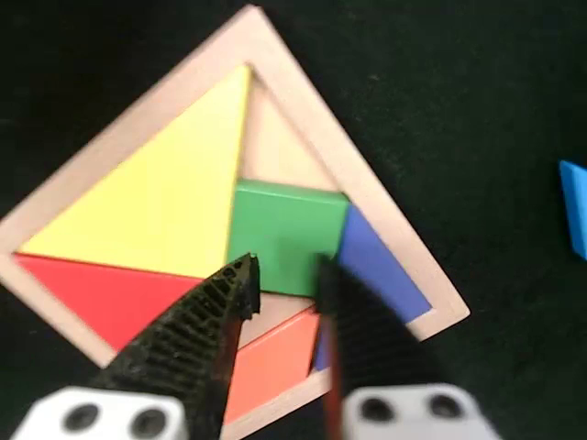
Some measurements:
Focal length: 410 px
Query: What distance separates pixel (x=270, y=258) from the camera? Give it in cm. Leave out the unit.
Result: 13.3
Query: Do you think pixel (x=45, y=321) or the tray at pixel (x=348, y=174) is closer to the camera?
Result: tray at pixel (x=348, y=174)
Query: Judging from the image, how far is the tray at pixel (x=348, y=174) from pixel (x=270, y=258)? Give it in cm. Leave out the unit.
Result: 3.7
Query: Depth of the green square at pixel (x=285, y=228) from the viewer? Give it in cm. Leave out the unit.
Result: 12.8
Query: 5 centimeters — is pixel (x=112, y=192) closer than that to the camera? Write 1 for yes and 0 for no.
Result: 0
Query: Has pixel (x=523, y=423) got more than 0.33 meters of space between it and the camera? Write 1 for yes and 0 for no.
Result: 0
